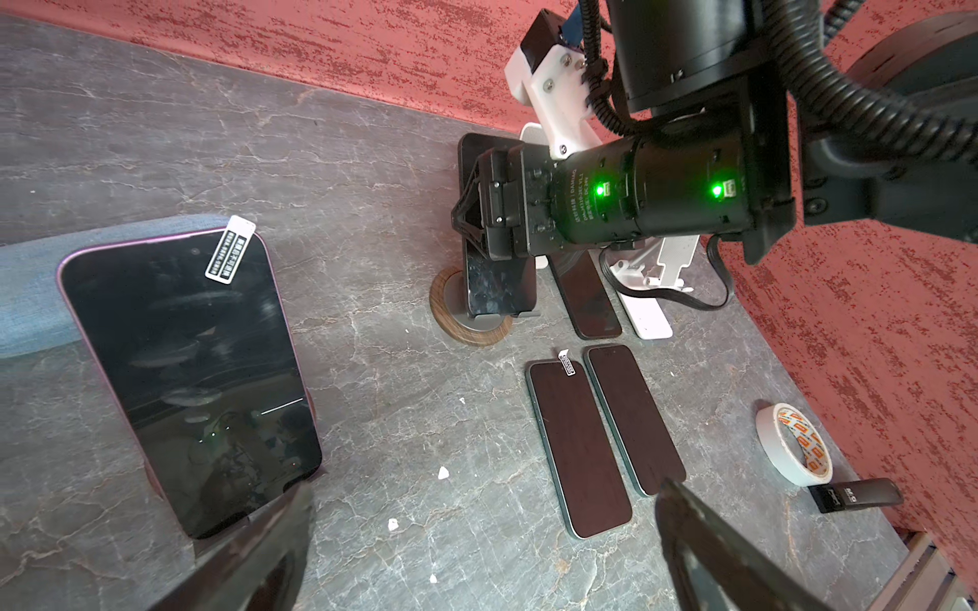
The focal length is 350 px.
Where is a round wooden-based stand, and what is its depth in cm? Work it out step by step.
Position in the image: (484, 329)
Endpoints: (432, 282), (497, 342)
Apparent size = √((497 - 432)² + (342 - 282)²) = 88 px
Physical size ≈ 8.9 cm
Depth = focal length × physical size / apparent size = 350 × 8.9 / 88 = 35.4 cm
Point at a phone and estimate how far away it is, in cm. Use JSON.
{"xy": [596, 505], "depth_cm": 30.6}
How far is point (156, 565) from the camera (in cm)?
19.1
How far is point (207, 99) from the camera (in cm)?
37.4
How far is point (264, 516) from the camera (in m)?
0.08
